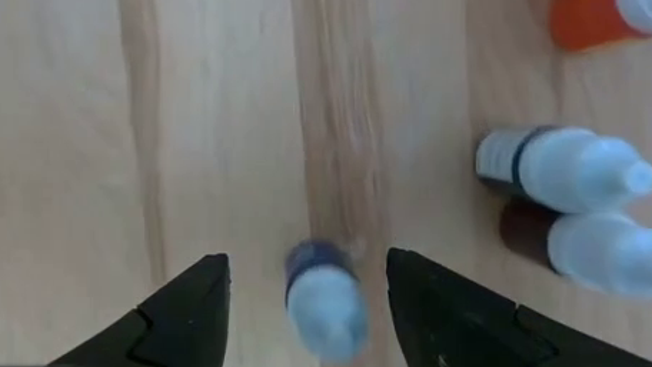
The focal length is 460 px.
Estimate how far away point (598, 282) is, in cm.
9.5
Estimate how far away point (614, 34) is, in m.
0.106
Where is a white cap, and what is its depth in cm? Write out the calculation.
Pixel: (616, 256)
Opposite edges: (615, 293), (629, 219)
Size in the image = √((629 - 615)² + (293 - 219)²) = 75 px
Actual size ≈ 1.5 cm
Depth = focal length × actual size / size in the image = 460 × 1.5 / 75 = 9.2 cm
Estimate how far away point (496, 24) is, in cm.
12.4
